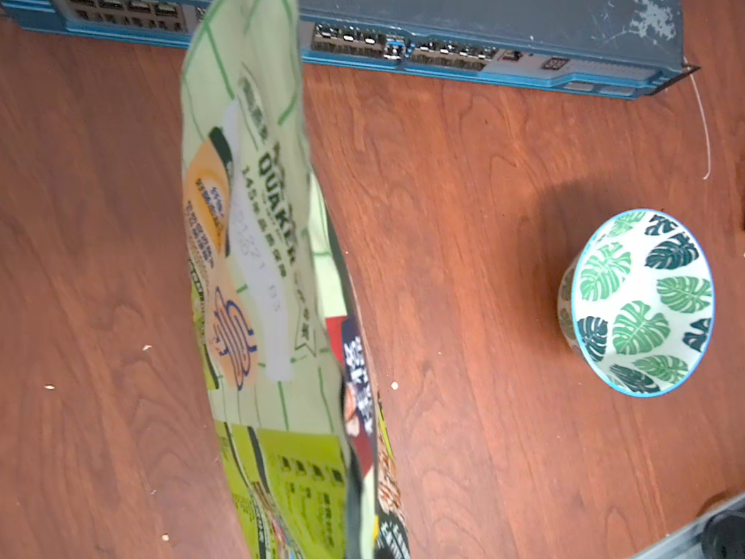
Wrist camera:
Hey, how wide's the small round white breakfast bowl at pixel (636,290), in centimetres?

Best guess: 11.2 centimetres.

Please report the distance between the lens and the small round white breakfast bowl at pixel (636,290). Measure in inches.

The camera is 13.5 inches from the small round white breakfast bowl at pixel (636,290).

